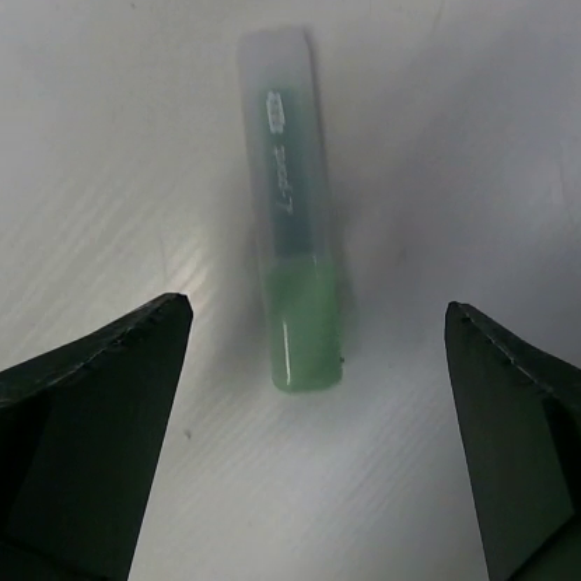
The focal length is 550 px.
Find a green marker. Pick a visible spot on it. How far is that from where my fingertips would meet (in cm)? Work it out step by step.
Where the fingertips would meet: at (313, 311), depth ≈ 14.9 cm
Green marker: at (300, 276), depth ≈ 17.8 cm
Forward = object depth − fingertip depth = 17.8 − 14.9 = 2.9 cm
Right of the fingertips ≈ -0.5 cm
Down from the fingertips ≈ -0.8 cm
Total distance = √(forward² + right² + down²) = √(2.9² + (-0.5)² + (-0.8)²) = 3.0 cm
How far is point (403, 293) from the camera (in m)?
0.193
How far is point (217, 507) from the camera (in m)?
0.198
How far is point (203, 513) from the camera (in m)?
0.198
